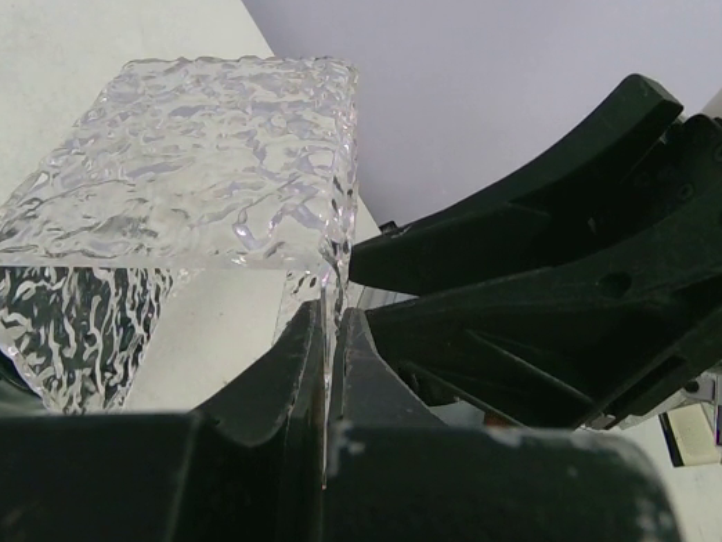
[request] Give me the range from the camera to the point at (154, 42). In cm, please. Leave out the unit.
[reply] 50.6
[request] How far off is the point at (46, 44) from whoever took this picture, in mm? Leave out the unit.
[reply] 397
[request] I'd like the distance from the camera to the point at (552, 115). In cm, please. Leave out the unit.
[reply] 71.0
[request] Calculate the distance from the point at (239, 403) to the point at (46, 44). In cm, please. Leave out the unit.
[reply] 42.9
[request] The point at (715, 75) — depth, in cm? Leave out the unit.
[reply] 64.2
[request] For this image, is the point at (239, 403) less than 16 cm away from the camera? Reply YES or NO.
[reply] YES.
